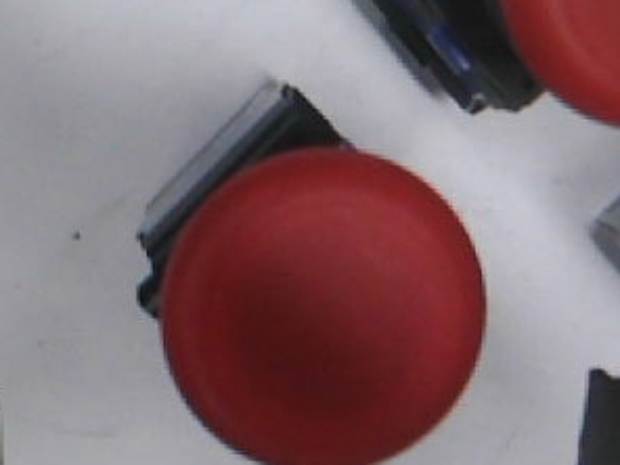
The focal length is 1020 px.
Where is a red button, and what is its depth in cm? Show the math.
Location: (323, 285)
Edges: (162, 310), (484, 310)
Apparent span = 484 − 162 = 322 px
Real span ≈ 3.7 cm
Distance from the camera = focal length × real span / apparent span = 1020 × 3.7 / 322 = 11.7 cm
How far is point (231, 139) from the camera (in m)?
0.171
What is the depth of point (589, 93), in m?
0.117
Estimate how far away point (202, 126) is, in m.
0.185
